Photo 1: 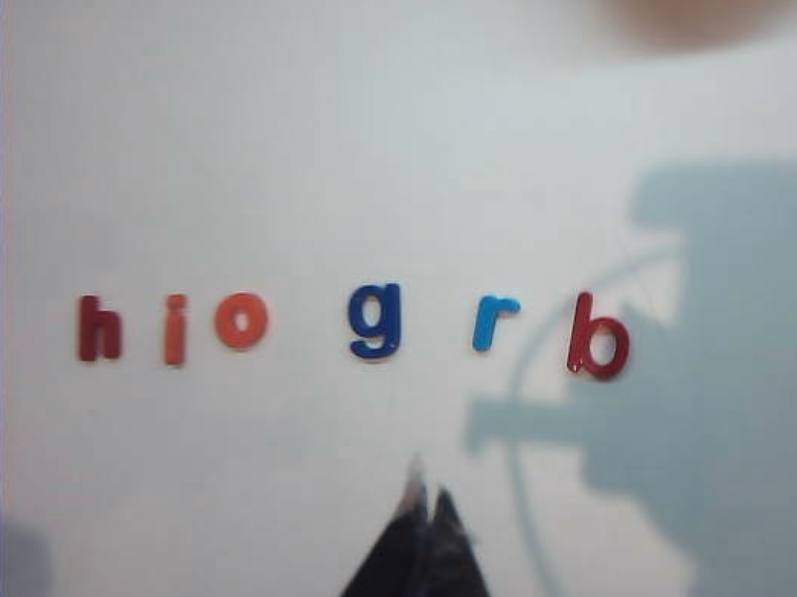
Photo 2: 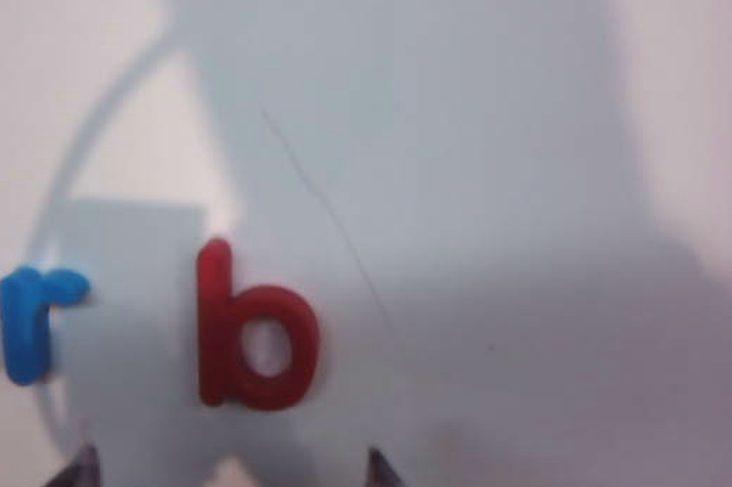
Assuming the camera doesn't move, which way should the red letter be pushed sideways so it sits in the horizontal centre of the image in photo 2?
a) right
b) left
a
